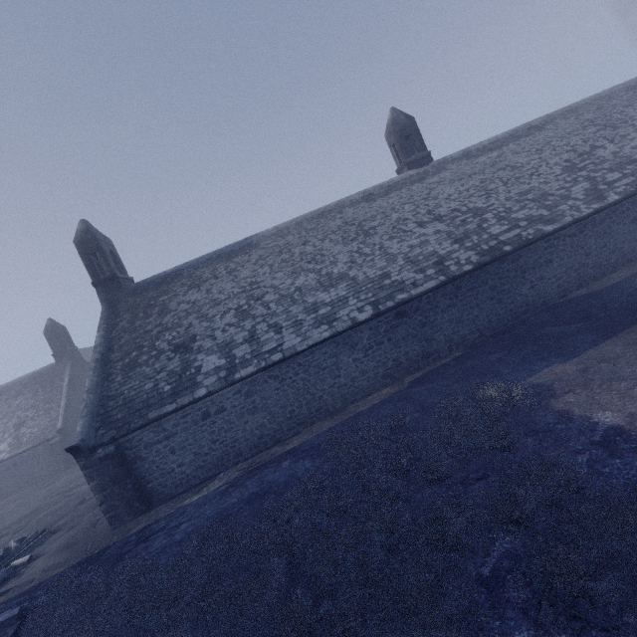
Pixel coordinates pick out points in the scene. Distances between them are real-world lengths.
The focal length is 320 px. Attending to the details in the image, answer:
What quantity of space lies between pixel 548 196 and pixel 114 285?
2190 centimetres

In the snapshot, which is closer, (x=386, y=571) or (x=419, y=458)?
(x=386, y=571)

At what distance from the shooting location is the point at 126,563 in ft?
26.0

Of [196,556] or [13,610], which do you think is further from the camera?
[13,610]

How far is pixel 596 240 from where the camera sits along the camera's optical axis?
551 inches

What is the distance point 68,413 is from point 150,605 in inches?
1090

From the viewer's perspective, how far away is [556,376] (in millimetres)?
8250

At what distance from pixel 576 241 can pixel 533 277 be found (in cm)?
262

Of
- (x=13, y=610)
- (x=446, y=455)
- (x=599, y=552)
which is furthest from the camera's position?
(x=13, y=610)

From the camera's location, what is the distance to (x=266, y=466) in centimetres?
1058

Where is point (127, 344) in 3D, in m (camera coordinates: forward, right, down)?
(14.15, -8.47, 1.17)

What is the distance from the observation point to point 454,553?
4.72m

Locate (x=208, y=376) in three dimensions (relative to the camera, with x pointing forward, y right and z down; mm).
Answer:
(12062, -4165, 2205)

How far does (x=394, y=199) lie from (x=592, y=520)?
16859 mm

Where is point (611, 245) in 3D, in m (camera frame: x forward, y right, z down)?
(14.11, 12.99, -3.24)

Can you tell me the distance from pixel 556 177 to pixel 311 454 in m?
17.8

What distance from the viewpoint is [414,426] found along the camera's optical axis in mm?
8938

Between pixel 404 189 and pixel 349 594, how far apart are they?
1874cm

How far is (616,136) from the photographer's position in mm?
17375

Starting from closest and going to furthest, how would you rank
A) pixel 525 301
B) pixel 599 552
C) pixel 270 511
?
pixel 599 552, pixel 270 511, pixel 525 301

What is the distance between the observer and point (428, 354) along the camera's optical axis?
12.9 m

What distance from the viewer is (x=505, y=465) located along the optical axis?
5551 mm

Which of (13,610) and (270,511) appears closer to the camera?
(270,511)
